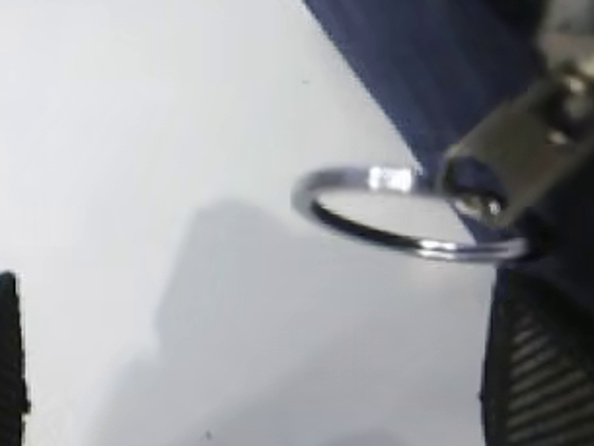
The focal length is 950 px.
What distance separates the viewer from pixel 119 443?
165 mm

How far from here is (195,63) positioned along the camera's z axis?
184 millimetres

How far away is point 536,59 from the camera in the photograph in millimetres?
91

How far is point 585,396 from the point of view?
9.4 cm

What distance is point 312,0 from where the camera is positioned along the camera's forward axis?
15.6 cm

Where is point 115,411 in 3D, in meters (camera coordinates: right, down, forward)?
(-0.031, 0.032, 0.166)

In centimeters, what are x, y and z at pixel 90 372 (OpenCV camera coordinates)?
(-3.6, 2.6, 16.7)

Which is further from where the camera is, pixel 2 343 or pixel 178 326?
pixel 178 326

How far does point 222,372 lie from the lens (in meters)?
0.168

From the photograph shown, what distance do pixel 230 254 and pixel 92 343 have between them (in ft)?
0.095

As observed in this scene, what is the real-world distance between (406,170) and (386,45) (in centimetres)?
4.8

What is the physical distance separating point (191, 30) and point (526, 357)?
10.5 cm

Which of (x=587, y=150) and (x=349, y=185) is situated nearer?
(x=587, y=150)

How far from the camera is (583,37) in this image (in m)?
0.079

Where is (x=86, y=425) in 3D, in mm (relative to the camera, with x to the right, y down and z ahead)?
(-36, 34, 165)

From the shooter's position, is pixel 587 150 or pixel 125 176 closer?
pixel 587 150

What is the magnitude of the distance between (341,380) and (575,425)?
74 mm

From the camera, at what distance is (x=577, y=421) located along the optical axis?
9.7 centimetres

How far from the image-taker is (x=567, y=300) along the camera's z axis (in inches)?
4.39
